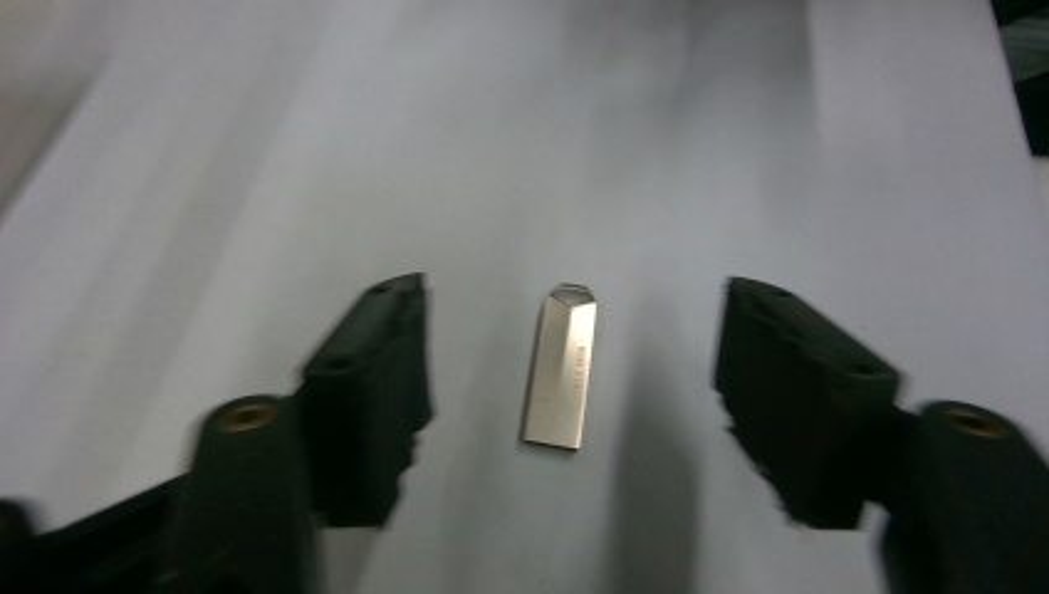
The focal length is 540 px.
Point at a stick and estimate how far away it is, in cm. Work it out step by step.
Pixel: (562, 365)
Edge pixels: (550, 447), (570, 285)
Apparent span = sqrt((570 - 550)^2 + (447 - 285)^2) = 163 px
Actual span ≈ 3.9 cm
Depth = focal length * actual span / apparent span = 540 * 3.9 / 163 = 12.9 cm
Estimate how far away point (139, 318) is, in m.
0.133
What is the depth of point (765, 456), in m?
0.084
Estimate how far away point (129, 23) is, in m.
0.177
